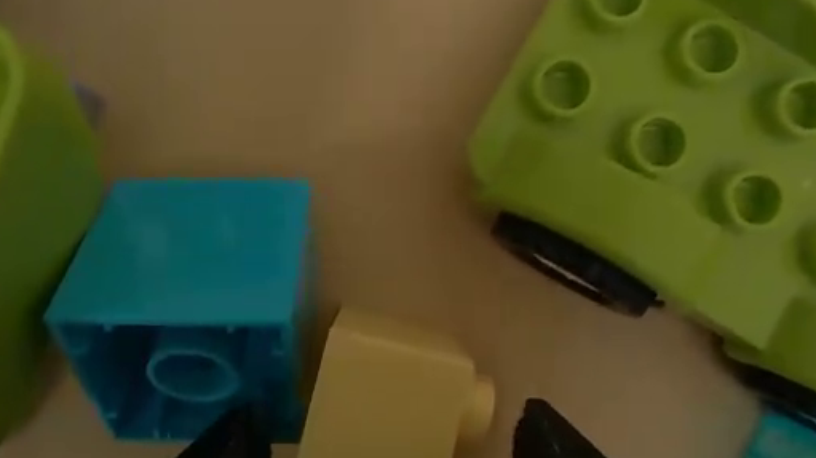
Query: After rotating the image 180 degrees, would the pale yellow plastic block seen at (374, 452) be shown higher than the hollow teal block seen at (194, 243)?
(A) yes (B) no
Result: A
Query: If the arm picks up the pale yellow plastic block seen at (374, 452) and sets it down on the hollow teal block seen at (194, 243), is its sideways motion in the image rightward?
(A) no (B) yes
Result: A
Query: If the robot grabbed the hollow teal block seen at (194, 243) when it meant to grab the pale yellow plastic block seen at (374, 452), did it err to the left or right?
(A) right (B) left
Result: B
